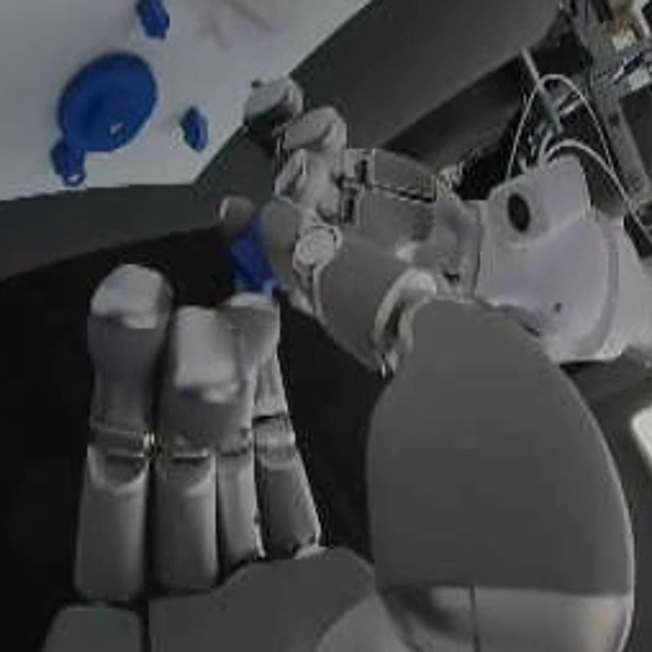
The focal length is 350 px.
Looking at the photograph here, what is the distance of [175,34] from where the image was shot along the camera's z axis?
163mm

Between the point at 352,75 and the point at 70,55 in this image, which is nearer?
the point at 70,55

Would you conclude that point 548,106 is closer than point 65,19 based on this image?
No

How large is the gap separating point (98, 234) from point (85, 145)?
165 mm

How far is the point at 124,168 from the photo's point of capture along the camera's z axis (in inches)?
9.46

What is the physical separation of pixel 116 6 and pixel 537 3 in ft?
1.63

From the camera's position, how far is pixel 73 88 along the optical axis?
0.14 meters

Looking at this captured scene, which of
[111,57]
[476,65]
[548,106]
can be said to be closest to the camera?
[111,57]

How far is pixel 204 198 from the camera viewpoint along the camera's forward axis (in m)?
0.41

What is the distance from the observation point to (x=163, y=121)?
225 millimetres

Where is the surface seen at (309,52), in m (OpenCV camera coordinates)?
(-0.013, -0.184, 0.258)

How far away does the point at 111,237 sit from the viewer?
32.7 cm

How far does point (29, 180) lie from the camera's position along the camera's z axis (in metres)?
0.17

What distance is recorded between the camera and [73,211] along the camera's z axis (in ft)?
0.79

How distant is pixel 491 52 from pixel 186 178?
482 millimetres

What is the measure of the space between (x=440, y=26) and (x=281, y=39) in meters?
0.21

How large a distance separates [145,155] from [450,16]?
12.79 inches

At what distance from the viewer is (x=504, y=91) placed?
3.739 ft

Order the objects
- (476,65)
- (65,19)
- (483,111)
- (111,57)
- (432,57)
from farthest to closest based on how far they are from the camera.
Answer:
(483,111)
(476,65)
(432,57)
(111,57)
(65,19)

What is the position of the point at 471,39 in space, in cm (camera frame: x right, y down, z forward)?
(19.1, -30.7, 38.1)

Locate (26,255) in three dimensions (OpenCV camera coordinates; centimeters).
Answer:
(-26.1, -5.4, 23.4)

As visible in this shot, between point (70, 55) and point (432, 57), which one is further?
point (432, 57)

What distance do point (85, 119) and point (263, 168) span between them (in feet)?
0.98
